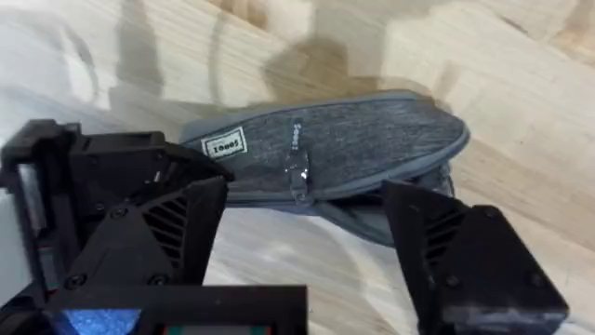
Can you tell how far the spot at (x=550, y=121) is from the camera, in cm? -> 29.4 centimetres
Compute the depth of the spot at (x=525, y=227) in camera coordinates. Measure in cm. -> 33.9 centimetres
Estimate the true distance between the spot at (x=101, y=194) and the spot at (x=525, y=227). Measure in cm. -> 37.2 centimetres
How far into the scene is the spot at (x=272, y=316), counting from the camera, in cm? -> 9.4 centimetres
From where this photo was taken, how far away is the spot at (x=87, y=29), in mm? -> 278 millimetres
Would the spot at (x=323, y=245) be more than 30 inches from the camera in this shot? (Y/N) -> N
